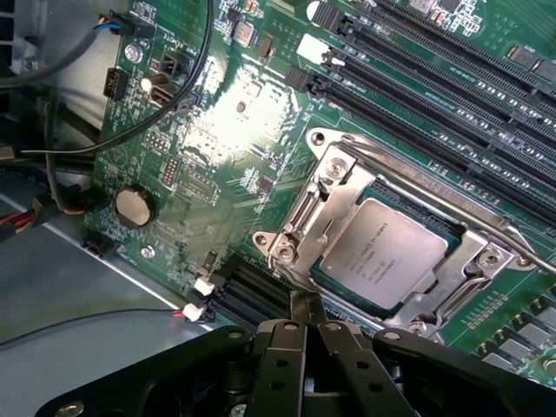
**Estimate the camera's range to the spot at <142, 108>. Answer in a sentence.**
In camera coordinates, the spot at <142, 108> has a depth of 16 cm.

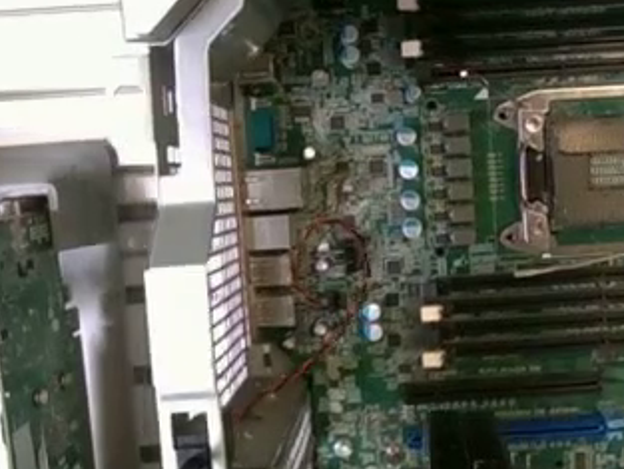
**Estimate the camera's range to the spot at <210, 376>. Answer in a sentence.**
In camera coordinates, the spot at <210, 376> has a depth of 21 cm.

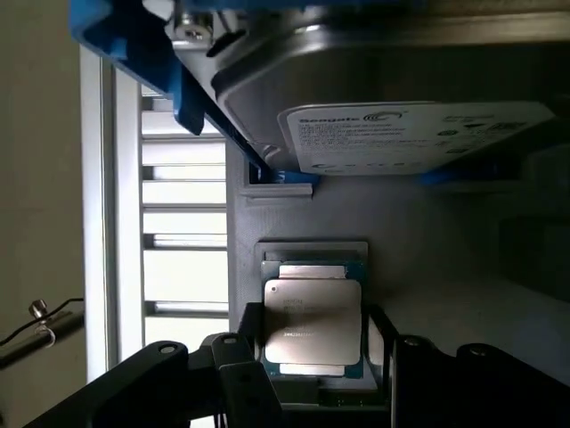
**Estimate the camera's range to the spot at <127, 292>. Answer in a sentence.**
In camera coordinates, the spot at <127, 292> has a depth of 21 cm.

